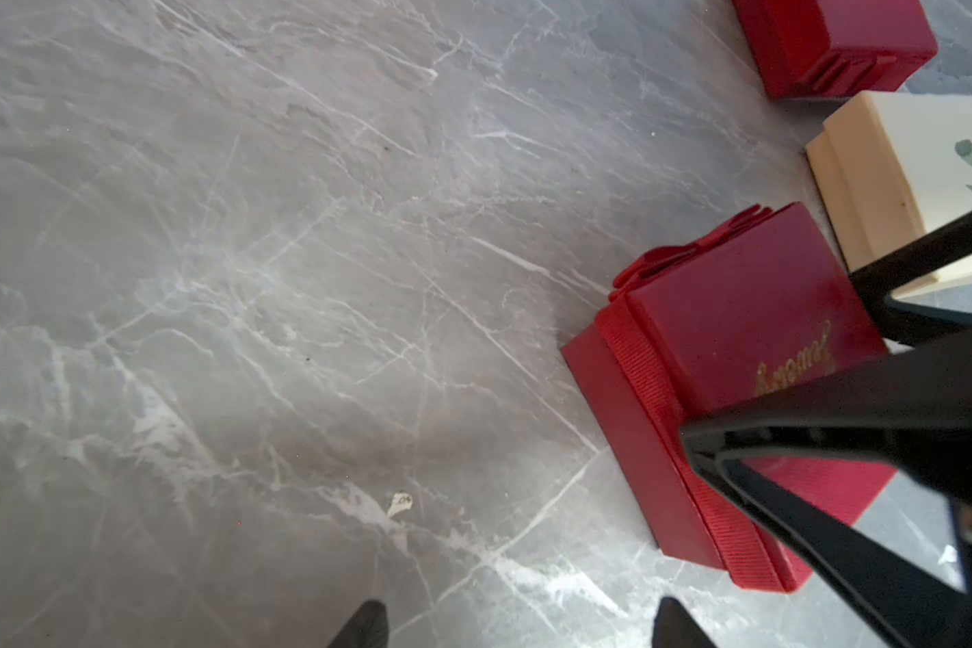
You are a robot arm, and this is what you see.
Input: To get the tool pointing straight at the matt red card box near (836, 27), which way do I go and by how much?
[a] right: 14.4 centimeters; up: 12.2 centimeters
[b] left: 14.4 centimeters; up: 12.2 centimeters
[c] left: 14.4 centimeters; down: 12.2 centimeters
[d] right: 14.4 centimeters; down: 12.2 centimeters
Output: a
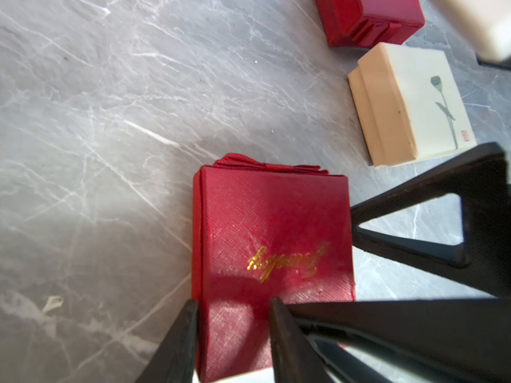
Input: To get the tool pointing straight at the box near (409, 104), which way do I go and by how much?
[a] left: 13.0 centimeters; up: 6.8 centimeters
[b] right: 13.0 centimeters; down: 6.8 centimeters
[c] left: 13.0 centimeters; down: 6.8 centimeters
[d] right: 13.0 centimeters; up: 6.8 centimeters
Output: d
